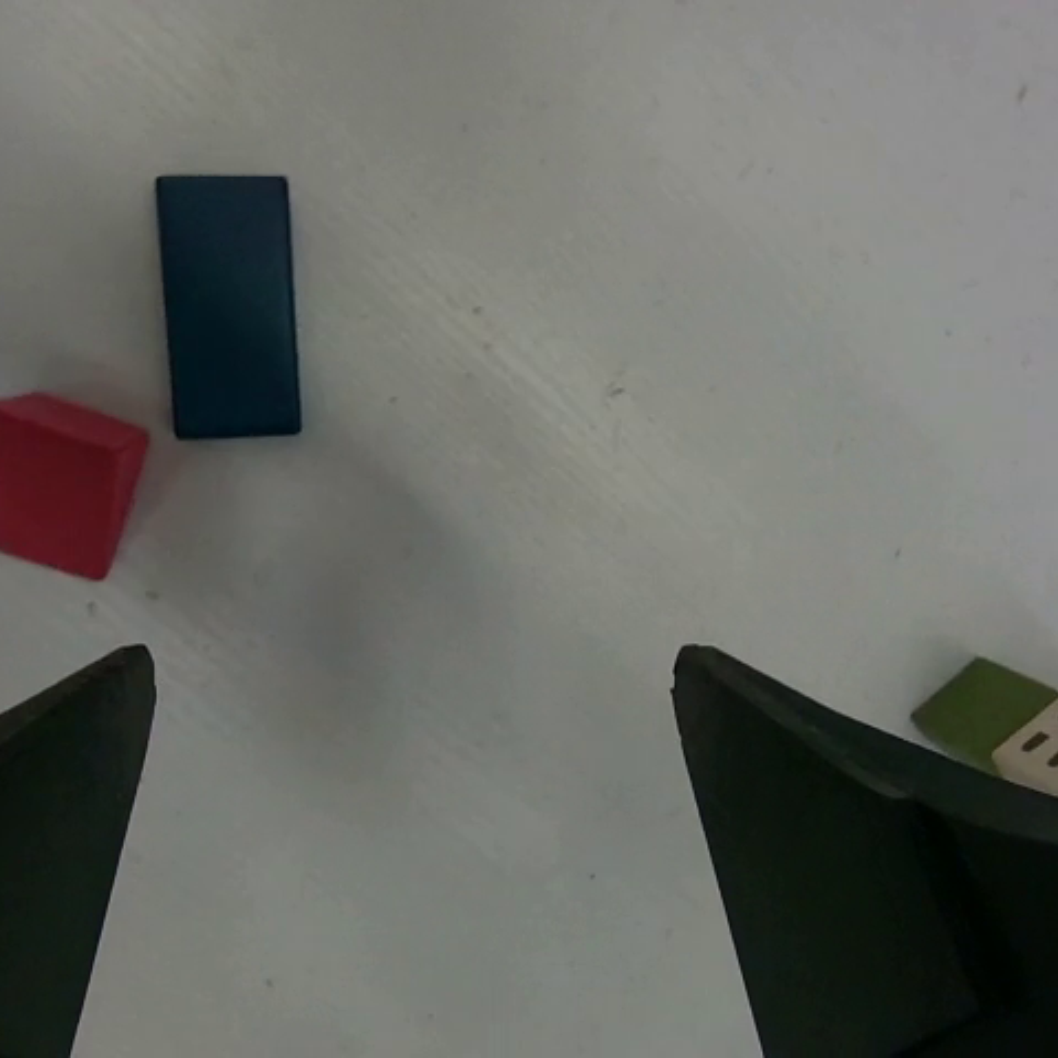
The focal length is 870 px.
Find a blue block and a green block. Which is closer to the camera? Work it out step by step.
Blue block: pixel (225, 225), depth ≈ 19.4 cm
Green block: pixel (990, 699), depth ≈ 24.8 cm
Compare the depths: 19.4 < 24.8
Closer: blue block
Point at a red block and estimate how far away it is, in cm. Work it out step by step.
Pixel: (65, 461)
Edge pixels: (23, 556), (71, 404)
Apparent span = sqrt((71 - 23)^2 + (556 - 404)^2) = 159 px
True span ≈ 3.9 cm
Distance = focal length * true span / apparent span = 870 * 3.9 / 159 = 21.3 cm
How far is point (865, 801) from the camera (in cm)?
8.5
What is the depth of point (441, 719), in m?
0.240
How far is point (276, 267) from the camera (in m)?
0.199
